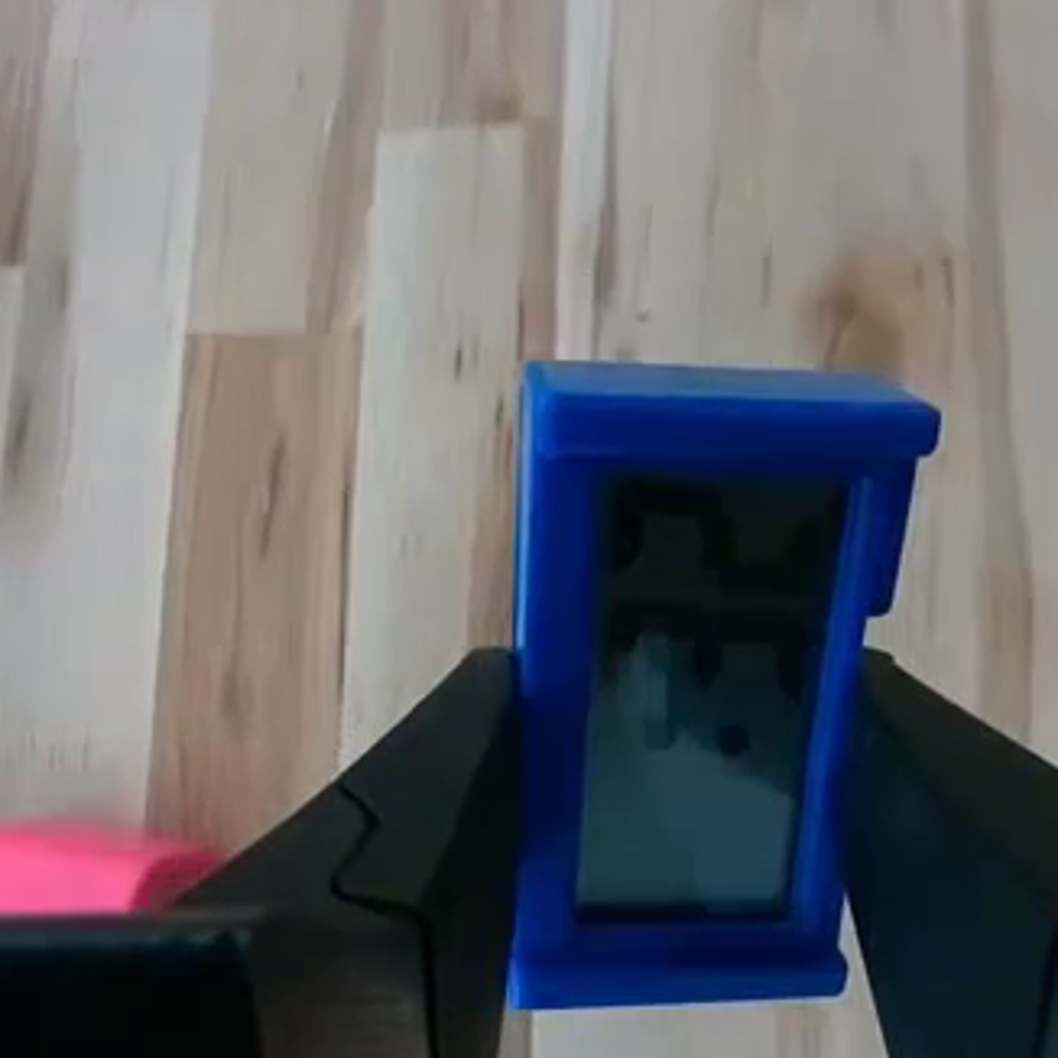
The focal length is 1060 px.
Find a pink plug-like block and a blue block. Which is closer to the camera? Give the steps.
Pink plug-like block: at (40, 868), depth ≈ 20.1 cm
Blue block: at (712, 478), depth ≈ 8.9 cm
Compare the depths: 8.9 < 20.1
Answer: blue block
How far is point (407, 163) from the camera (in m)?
0.246
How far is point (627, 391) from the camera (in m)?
0.086
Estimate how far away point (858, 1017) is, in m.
0.206
